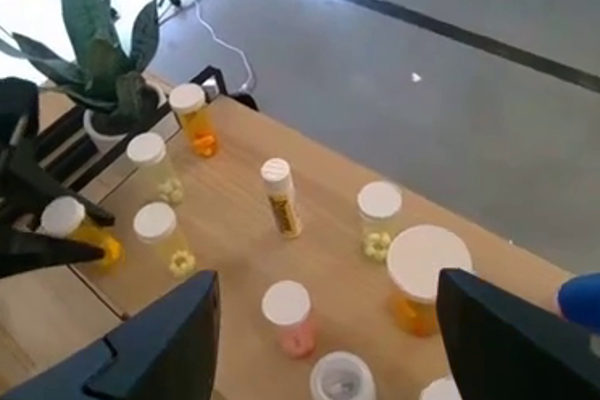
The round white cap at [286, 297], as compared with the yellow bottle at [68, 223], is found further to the right in the image.
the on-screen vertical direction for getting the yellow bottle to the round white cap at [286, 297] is down
